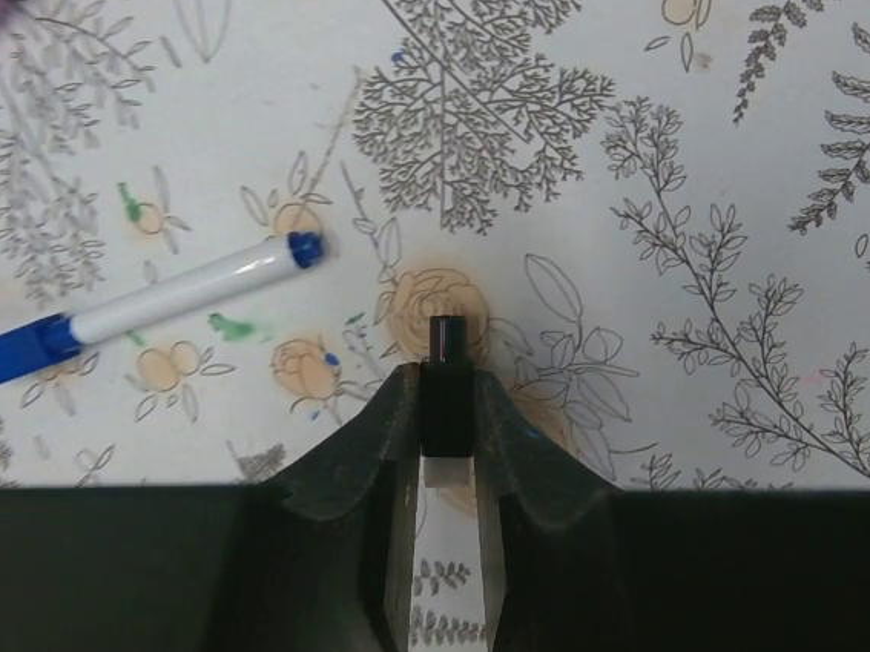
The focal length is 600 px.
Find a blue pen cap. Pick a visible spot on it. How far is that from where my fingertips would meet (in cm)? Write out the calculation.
Where the fingertips would meet: at (447, 382), depth ≈ 14.9 cm
Blue pen cap: at (43, 342), depth ≈ 16.1 cm
Forward = object depth - fingertip depth = 16.1 - 14.9 = 1.2 cm
Right of the fingertips ≈ -10.9 cm
Down from the fingertips ≈ -0.9 cm
Straight-line distance = sqrt(forward^2 + right^2 + down^2) = sqrt(1.2^2 + (-10.9)^2 + (-0.9)^2) = 11.0 cm
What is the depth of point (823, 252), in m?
0.14
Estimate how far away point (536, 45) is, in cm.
13.5
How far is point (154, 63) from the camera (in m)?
0.15
